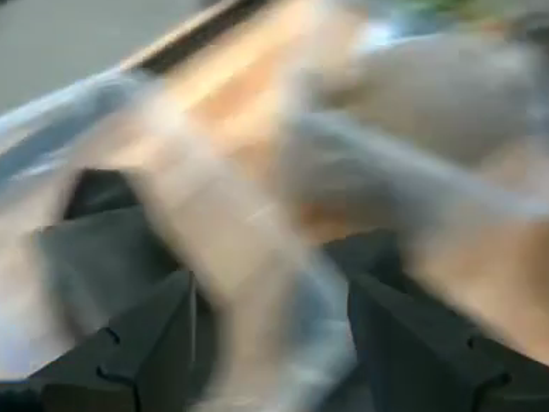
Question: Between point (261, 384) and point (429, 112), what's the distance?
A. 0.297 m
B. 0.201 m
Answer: A.

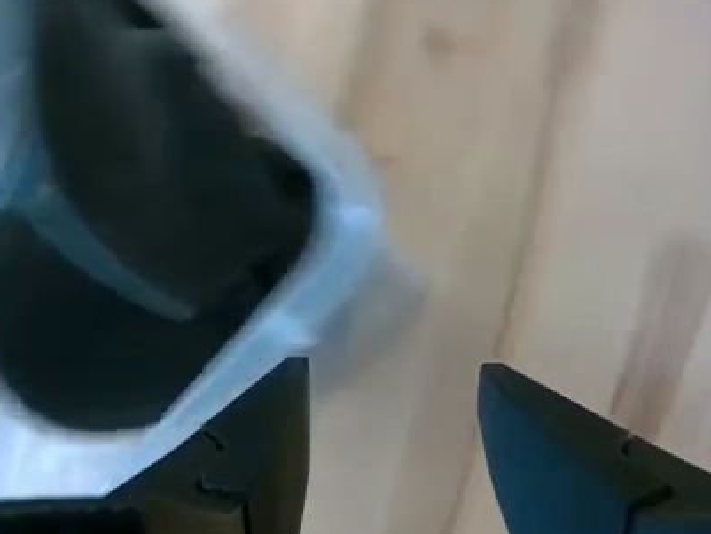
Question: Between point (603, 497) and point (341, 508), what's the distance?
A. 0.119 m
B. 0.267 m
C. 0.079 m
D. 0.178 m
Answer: B.

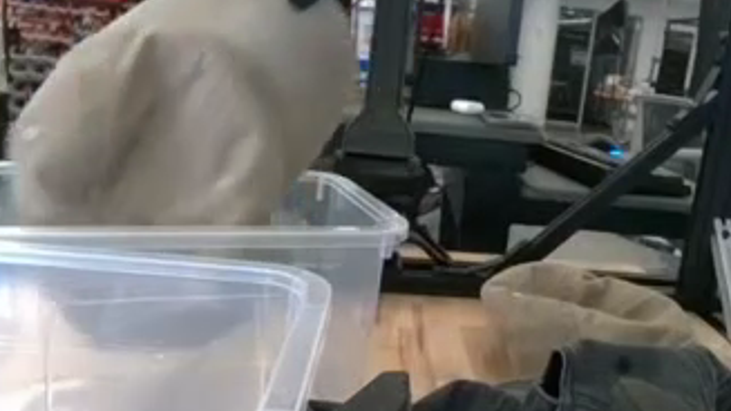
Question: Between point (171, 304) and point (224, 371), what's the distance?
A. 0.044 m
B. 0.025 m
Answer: A.

